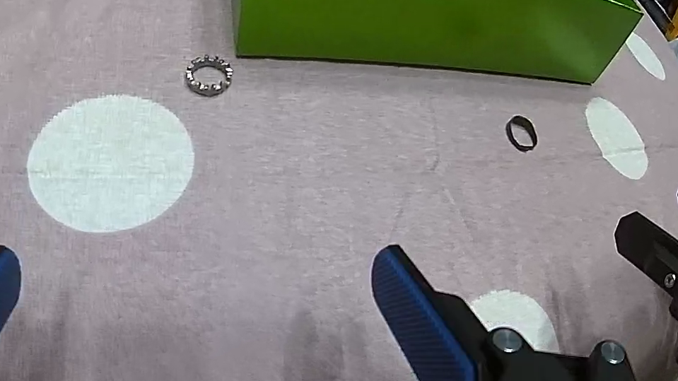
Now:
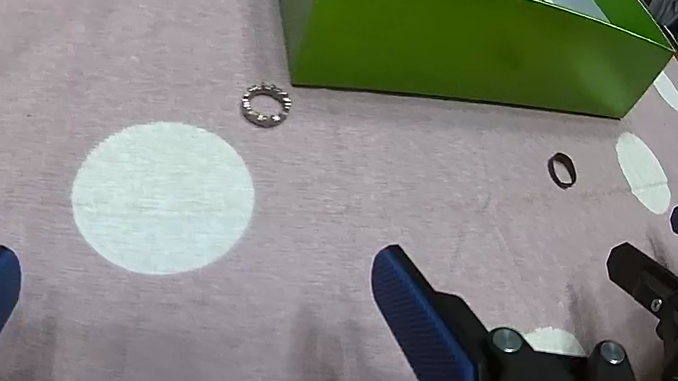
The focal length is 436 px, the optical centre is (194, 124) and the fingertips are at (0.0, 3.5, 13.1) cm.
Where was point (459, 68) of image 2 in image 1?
[404, 33]
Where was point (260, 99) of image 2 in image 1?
[203, 70]
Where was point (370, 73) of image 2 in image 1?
[316, 43]
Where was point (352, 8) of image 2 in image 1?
out of view
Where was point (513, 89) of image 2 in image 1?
[469, 55]
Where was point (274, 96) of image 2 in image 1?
[217, 67]
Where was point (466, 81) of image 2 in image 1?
[418, 48]
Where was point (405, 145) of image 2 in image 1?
[348, 110]
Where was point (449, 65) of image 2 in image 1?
[393, 30]
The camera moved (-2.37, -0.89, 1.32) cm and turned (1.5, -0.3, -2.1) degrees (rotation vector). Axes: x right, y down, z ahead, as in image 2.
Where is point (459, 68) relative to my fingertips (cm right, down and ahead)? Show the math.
In image 1: (404, 33)
Lens distortion: too large to triangulate
Depth by eye ≈ 18.5 cm
Right of the camera ≈ 13.1 cm
Down from the camera ≈ -2.8 cm
From the fingertips = (right, down, depth) - fingertips = (13.1, -2.8, 18.5) - (0.0, 3.5, 13.1) = (13.1, -6.3, 5.4) cm
Between the fingers? no
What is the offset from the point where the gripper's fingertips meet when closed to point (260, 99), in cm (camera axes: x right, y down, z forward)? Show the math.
In image 1: (203, 70)
Lens distortion: small
With the camera's turn undone = (203, 70) rotated by (-1.5, 0.3, 2.1) degrees = (207, 82)
Parallax in x = 207 - 260 = -53 px
Pixels from centre = 207 - 194 = 13 px
Depth = (focal length × move right - pixels from centre × move ahead) / parallax = (436 × (-2.37) - 13 × 1.32) / (-53) = (-1033.32 - 17.16) / (-53) = -1050.48 / (-53) = 19.8 cm
Right of the camera = (x - centre x) × depth / focal length = (260 - 194) × 19.8 / 436 = 3.0 cm
Down from the camera = (y - centre y) × depth / focal length = (99 - 124) × 19.8 / 436 = -1.1 cm
From the fingertips = (right, down, depth) - fingertips = (3.0, -1.1, 19.8) - (0.0, 3.5, 13.1) = (3.0, -4.6, 6.7) cm
Between the fingers? no
